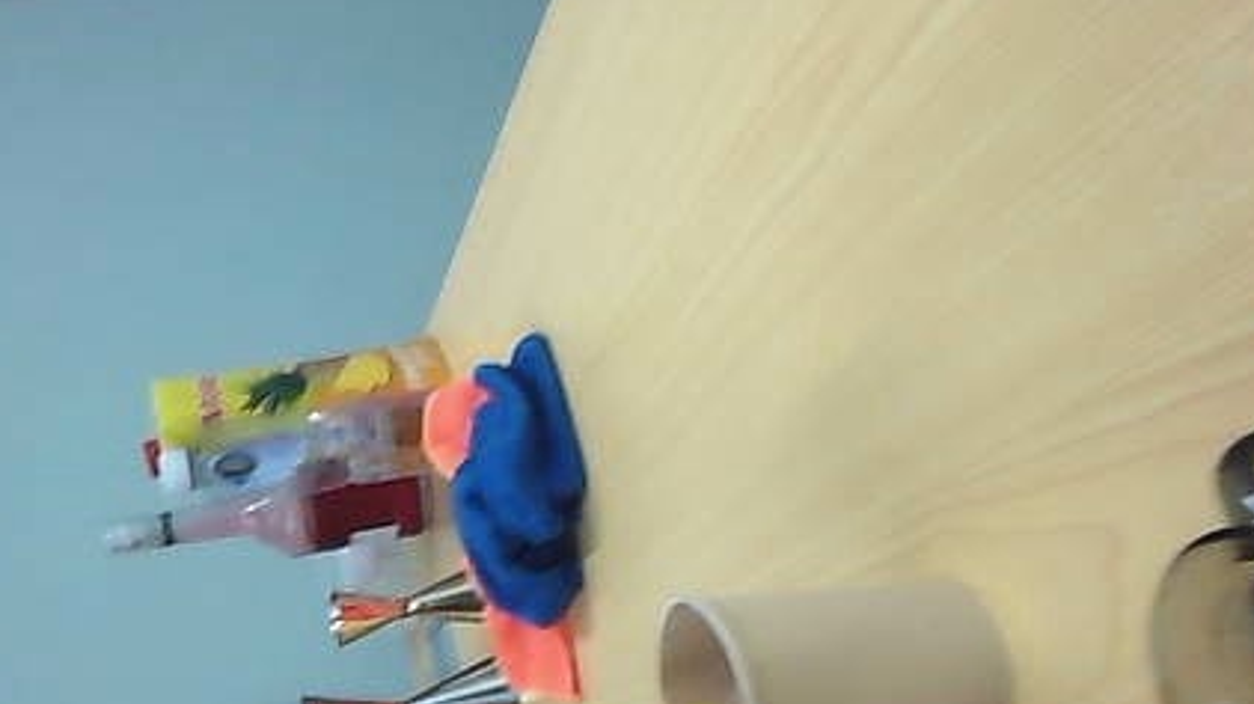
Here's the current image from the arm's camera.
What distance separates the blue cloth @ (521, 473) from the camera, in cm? 78.7 cm
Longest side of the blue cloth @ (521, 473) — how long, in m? 0.167 m
